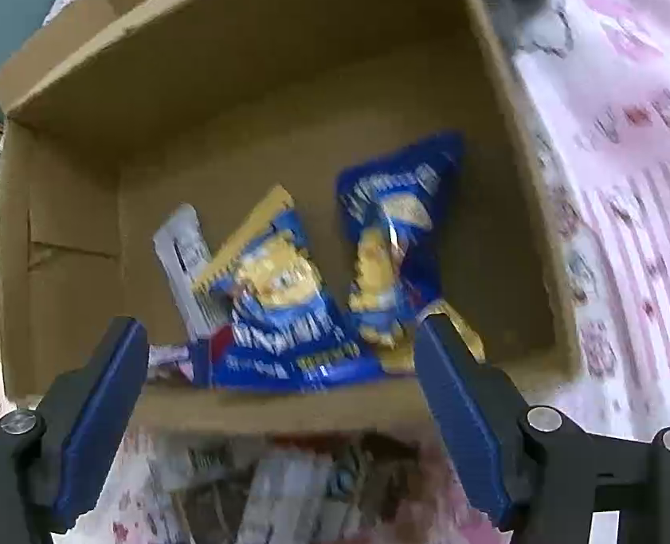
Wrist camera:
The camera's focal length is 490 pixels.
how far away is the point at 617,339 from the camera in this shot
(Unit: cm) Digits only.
20

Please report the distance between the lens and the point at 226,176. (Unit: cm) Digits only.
29

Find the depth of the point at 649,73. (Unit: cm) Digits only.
21

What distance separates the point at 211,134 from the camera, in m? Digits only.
0.30

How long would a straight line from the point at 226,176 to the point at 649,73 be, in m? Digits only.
0.26

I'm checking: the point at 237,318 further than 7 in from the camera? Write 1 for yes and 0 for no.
1

